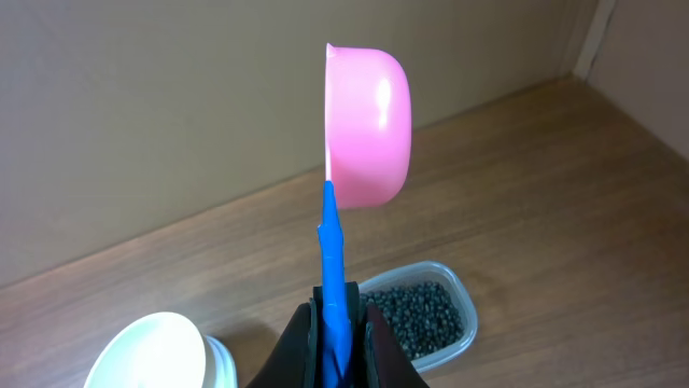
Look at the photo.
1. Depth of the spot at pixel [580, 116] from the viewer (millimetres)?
620
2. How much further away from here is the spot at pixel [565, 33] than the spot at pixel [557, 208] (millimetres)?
81
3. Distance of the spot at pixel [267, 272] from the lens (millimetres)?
586
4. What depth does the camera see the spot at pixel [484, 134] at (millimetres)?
648
